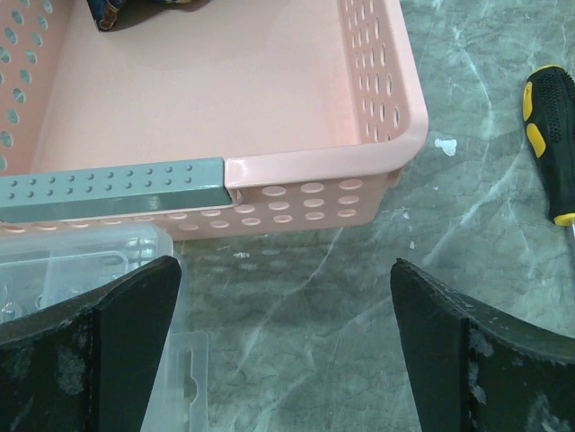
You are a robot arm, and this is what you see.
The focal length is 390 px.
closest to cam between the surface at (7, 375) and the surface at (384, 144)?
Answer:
The surface at (7, 375)
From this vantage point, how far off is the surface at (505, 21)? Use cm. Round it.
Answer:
24 cm
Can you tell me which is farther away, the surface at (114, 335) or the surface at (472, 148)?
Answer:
The surface at (472, 148)
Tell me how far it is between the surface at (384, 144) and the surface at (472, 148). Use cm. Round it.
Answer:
11 cm
